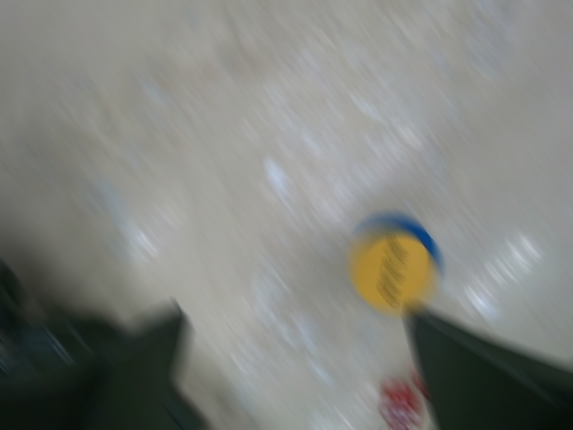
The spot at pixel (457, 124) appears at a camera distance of 23 centimetres.
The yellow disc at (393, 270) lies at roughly 23 centimetres from the camera.
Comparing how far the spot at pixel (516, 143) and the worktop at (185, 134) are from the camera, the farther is the worktop at (185, 134).
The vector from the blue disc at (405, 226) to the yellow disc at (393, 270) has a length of 3 centimetres.
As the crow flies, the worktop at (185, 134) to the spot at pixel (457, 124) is 17 centimetres.
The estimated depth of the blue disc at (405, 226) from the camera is 23 centimetres.
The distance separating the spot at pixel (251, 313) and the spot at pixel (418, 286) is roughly 11 centimetres.
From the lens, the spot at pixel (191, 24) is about 26 centimetres away.
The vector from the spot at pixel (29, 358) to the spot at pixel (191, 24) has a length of 23 centimetres.
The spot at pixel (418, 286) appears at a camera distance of 22 centimetres.
